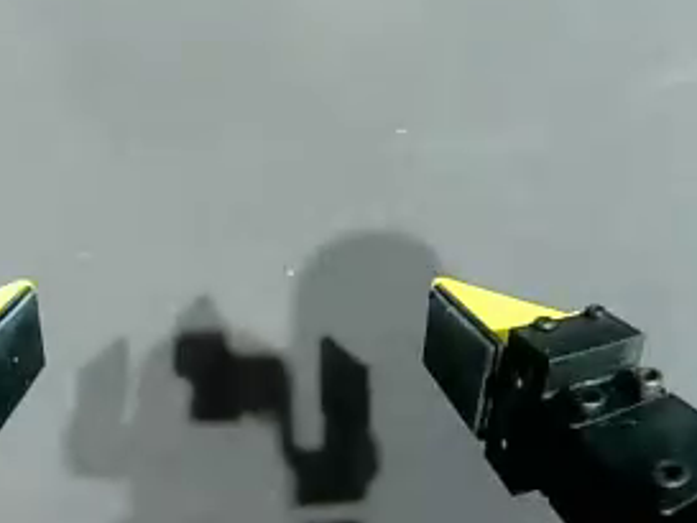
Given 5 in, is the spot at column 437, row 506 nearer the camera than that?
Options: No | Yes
No
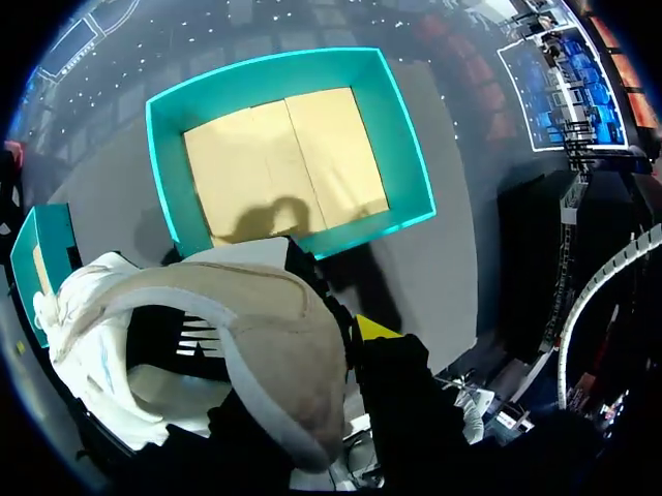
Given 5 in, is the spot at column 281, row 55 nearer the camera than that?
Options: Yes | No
No
